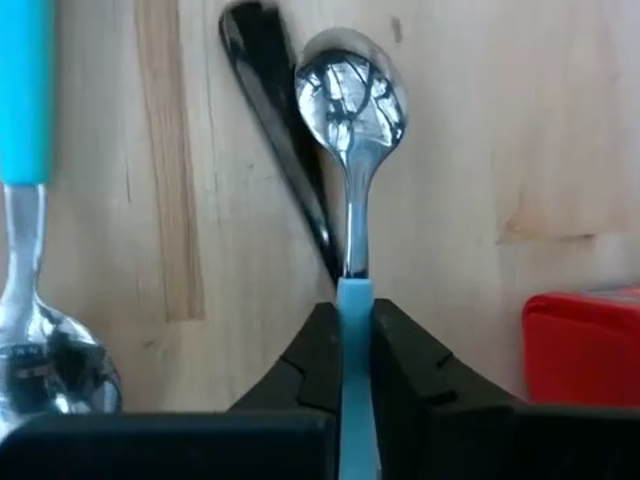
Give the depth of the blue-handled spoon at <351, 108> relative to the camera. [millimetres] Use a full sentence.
The z-distance from the camera to the blue-handled spoon at <351, 108> is 108 millimetres.
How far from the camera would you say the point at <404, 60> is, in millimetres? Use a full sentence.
The distance from the camera to the point at <404, 60> is 127 millimetres.
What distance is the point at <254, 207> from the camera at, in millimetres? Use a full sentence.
The range from the camera to the point at <254, 207> is 118 millimetres.
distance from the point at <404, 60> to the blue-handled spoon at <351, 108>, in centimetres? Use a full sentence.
The actual distance between the point at <404, 60> and the blue-handled spoon at <351, 108> is close to 3.2 centimetres.
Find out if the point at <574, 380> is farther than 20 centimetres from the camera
No
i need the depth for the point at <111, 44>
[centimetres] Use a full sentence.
The camera is separated from the point at <111, 44> by 11.2 centimetres.
